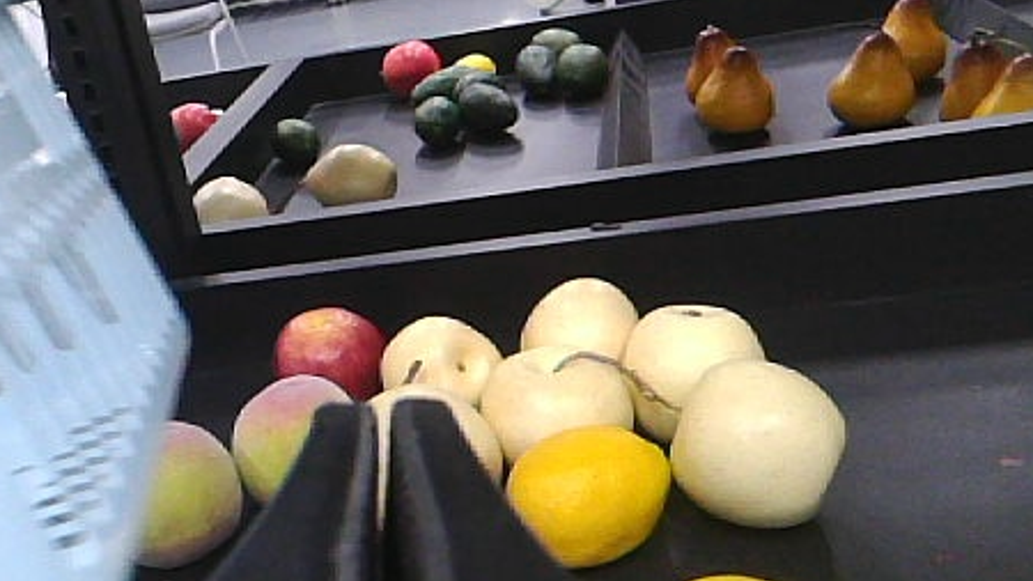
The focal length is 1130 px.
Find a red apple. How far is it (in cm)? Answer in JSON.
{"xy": [412, 63], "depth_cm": 152.9}
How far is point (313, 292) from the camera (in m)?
0.84
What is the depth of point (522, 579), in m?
0.08
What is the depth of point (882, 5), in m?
1.49
